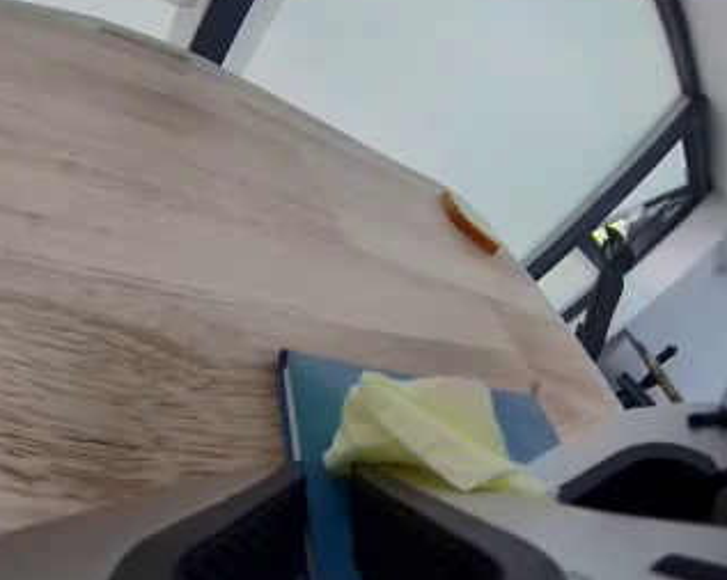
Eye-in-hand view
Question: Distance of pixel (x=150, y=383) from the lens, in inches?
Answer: 3.8 in

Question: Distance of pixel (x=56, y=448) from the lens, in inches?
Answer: 2.6 in

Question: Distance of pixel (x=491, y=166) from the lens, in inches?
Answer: 47.2 in

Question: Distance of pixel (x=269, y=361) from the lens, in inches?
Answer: 5.3 in

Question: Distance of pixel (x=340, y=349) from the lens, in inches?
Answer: 6.6 in

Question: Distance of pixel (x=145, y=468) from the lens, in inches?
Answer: 3.1 in

